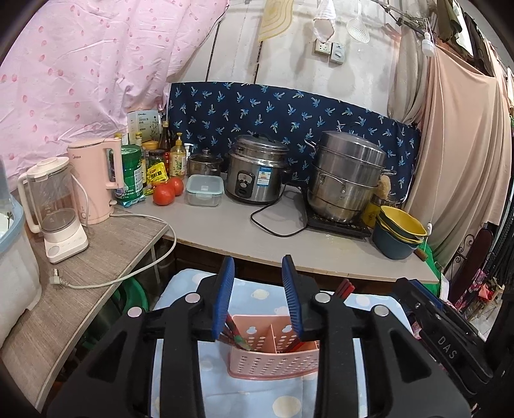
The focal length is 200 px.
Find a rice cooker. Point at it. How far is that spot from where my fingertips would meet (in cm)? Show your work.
Where the fingertips would meet: at (257, 260), depth ≈ 13.1 cm
Rice cooker: at (257, 167), depth ≈ 74.0 cm
Forward = object depth - fingertip depth = 74.0 - 13.1 = 60.9 cm
Right of the fingertips ≈ 0.1 cm
Down from the fingertips ≈ -19.0 cm
Total distance = sqrt(forward^2 + right^2 + down^2) = sqrt(60.9^2 + 0.1^2 + (-19.0)^2) = 63.8 cm
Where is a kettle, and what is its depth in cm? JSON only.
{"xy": [97, 183], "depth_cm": 42.9}
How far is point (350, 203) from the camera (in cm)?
66.6
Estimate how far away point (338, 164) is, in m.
0.63
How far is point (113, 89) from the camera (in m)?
0.52
